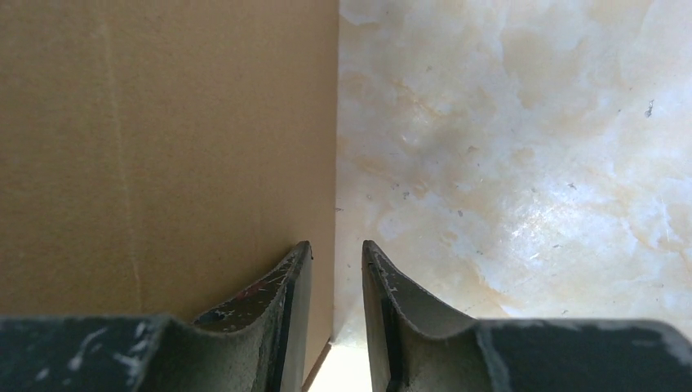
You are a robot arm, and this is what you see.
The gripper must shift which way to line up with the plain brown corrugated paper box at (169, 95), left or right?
Left.

